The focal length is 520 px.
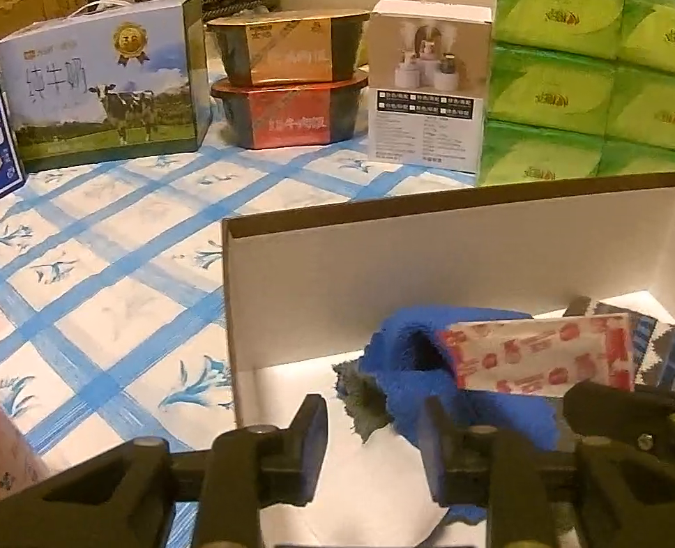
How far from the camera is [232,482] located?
8.3 centimetres

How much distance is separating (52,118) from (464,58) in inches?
21.04

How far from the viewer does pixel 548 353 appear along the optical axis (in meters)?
0.176

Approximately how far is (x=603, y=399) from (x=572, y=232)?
0.689 feet

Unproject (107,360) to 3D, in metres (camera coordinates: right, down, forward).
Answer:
(-0.170, 0.063, 0.352)

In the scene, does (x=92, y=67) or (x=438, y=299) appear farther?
(x=92, y=67)

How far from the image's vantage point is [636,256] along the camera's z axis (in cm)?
36.3

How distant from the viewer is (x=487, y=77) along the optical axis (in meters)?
0.495

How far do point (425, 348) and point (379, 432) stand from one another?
5.8cm

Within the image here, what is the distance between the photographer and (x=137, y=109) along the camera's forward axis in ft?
2.039

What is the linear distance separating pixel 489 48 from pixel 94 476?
52.8 centimetres

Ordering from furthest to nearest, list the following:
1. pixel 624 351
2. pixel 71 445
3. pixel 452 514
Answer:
pixel 71 445 → pixel 452 514 → pixel 624 351

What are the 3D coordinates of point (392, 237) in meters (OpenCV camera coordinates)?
(0.032, -0.022, 0.304)

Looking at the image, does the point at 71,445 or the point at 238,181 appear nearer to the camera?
the point at 71,445

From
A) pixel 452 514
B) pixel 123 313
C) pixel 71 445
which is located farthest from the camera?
pixel 123 313

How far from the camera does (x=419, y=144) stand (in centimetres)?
58.9

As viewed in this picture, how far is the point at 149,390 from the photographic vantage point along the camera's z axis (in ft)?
1.079

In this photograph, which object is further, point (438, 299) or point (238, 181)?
point (238, 181)

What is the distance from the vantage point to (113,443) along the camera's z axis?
0.293 meters

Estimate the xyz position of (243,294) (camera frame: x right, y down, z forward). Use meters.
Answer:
(-0.056, 0.012, 0.303)

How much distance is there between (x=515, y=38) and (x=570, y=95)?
0.082 metres

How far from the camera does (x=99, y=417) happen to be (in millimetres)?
310

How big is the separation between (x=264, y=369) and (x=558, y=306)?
0.735ft
